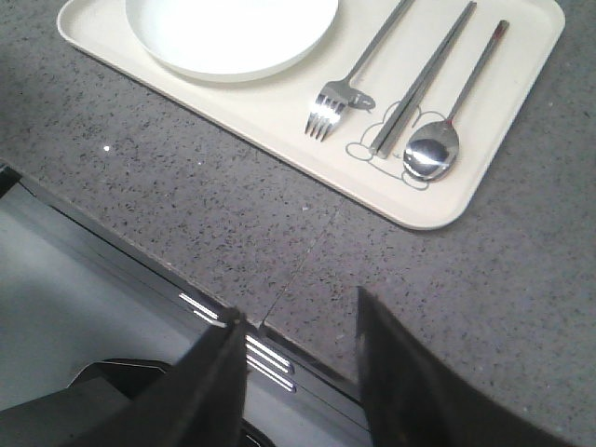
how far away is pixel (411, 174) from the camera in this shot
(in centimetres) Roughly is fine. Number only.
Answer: 34
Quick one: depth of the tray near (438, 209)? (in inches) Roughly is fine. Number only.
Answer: 13
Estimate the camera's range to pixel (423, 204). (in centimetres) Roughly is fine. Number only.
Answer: 33
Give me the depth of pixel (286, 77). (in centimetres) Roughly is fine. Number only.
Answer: 38
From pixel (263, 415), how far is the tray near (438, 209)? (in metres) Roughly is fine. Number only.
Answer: 0.73
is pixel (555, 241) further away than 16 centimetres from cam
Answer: yes
